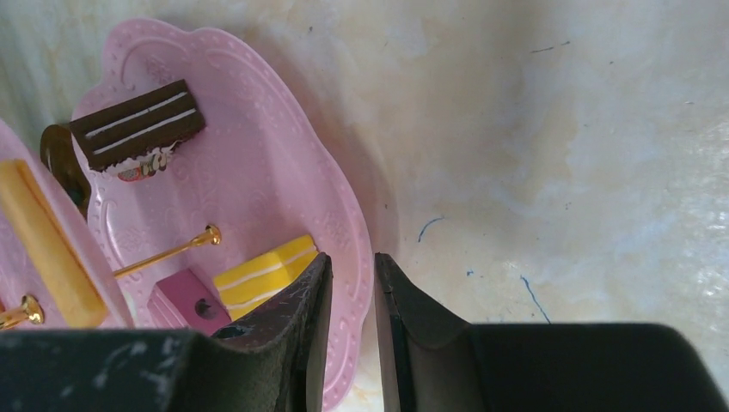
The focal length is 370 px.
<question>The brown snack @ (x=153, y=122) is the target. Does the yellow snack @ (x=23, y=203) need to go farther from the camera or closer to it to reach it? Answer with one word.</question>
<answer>farther</answer>
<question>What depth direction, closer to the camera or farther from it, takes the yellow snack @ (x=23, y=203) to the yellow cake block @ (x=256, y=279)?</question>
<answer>farther</answer>
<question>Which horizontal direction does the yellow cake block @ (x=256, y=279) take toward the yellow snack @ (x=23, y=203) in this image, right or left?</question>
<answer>left</answer>
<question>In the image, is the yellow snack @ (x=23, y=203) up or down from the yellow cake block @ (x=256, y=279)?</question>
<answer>up</answer>
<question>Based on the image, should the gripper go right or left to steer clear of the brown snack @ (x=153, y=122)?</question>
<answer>right</answer>
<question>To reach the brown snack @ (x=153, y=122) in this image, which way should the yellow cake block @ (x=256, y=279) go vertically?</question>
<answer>up</answer>
